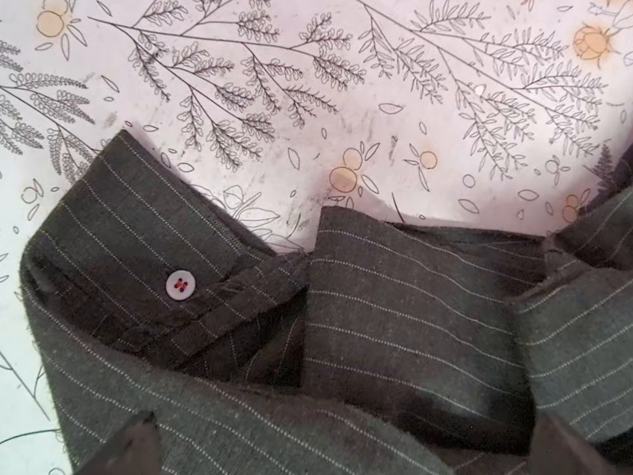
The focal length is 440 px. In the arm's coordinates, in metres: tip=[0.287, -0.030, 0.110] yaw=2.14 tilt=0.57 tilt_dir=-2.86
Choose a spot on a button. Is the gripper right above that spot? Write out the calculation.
Button: at (180, 284)
Going straight down, the gripper lands at: (310, 349)
Offset right in the image: about -0.052 m
Offset up in the image: about 0.019 m
Image right, in the arm's axes = (cos(yaw), sin(yaw)) = (cos(2.14), sin(2.14)) = (-0.539, 0.842)
Image up, in the arm's axes = (-sin(yaw), cos(yaw)) = (-0.842, -0.539)
Move = offset right * image right + offset up * image up = -0.052 * (-0.539, 0.842) + 0.019 * (-0.842, -0.539) = (0.012, -0.054) m
Goal = tip + move = (0.287, -0.030) + (0.012, -0.054) = (0.299, -0.084) m
Distance to move = sqrt(0.012^2 + (-0.054)^2) = 0.055 m
Lined up (within 0.02 m)? 0.055 >= 0.02, so no
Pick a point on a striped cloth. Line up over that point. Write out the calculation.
Striped cloth: at (350, 374)
Going straight down, the gripper lands at: (310, 349)
Offset right in the image: about 0.014 m
Offset up in the image: about -0.009 m
Image right, in the arm's axes = (cos(yaw), sin(yaw)) = (cos(2.14), sin(2.14)) = (-0.539, 0.842)
Image up, in the arm's axes = (-sin(yaw), cos(yaw)) = (-0.842, -0.539)
Move = offset right * image right + offset up * image up = 0.014 * (-0.539, 0.842) + (-0.009) * (-0.842, -0.539) = (0.000, 0.017) m
Goal = tip + move = (0.287, -0.030) + (0.000, 0.017) = (0.287, -0.013) m
Distance to move = sqrt(0.000^2 + 0.017^2) = 0.017 m
Already lined up (within 0.02 m)? 0.017 < 0.02, so yes
